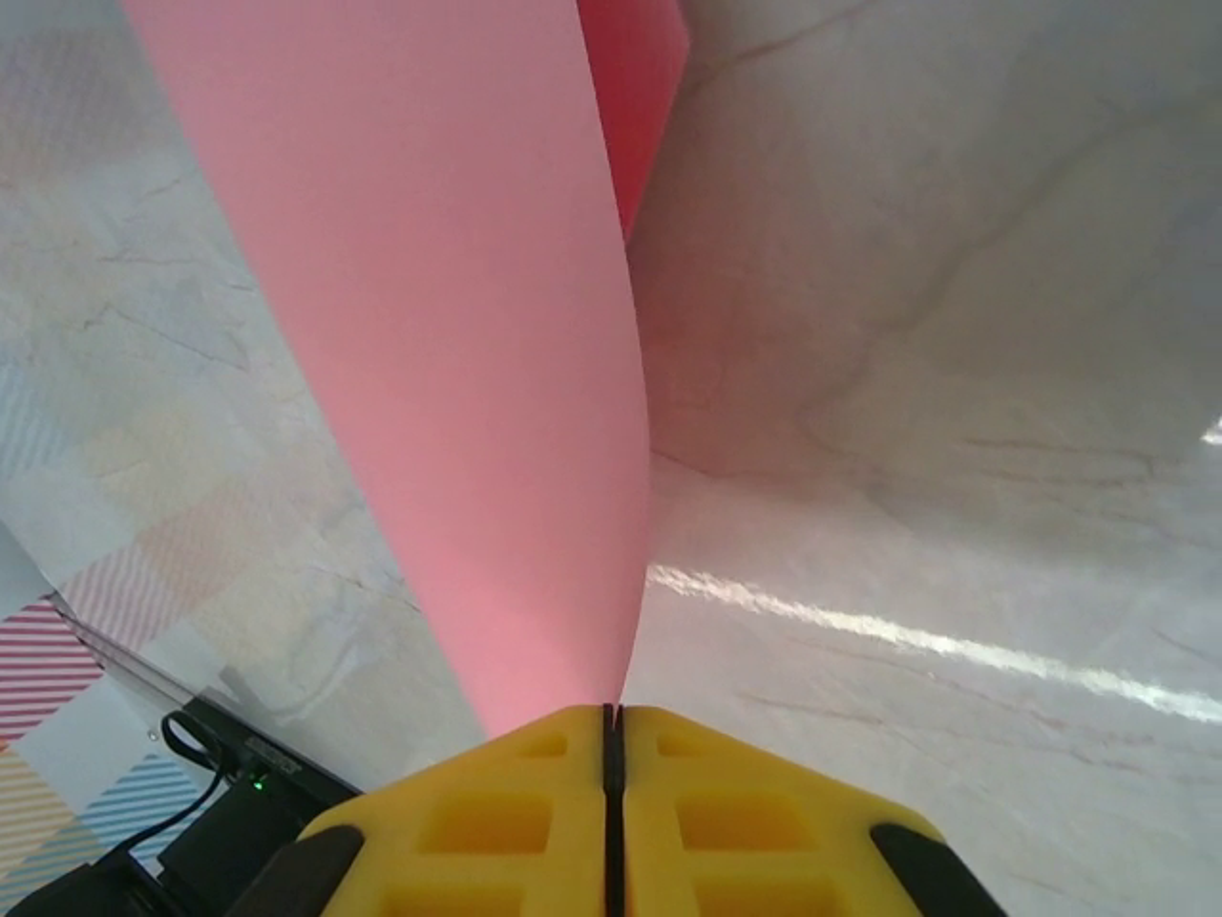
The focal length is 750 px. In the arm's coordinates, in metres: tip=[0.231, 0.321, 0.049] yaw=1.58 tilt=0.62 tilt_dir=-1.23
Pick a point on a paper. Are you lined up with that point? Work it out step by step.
Paper: pixel (459, 344)
Where the gripper would land if lowered vertically: (750, 557)
Error right in the image ≈ -0.051 m
Error up in the image ≈ 0.026 m
Image right, in the arm's axes = (cos(yaw), sin(yaw)) = (cos(1.58), sin(1.58)) = (-0.009, 1.000)
Image up, in the arm's axes = (-sin(yaw), cos(yaw)) = (-1.000, -0.009)
Move = error right × image right + error up × image up = -0.051 × (-0.009, 1.000) + 0.026 × (-1.000, -0.009) = (-0.026, -0.051) m
Target = tip + move = (0.231, 0.321) + (-0.026, -0.051) = (0.205, 0.270) m
Distance to move = √((-0.026)² + (-0.051)²) = 0.057 m
Lined up (within 0.02 m)? 0.057 ≥ 0.02, so no
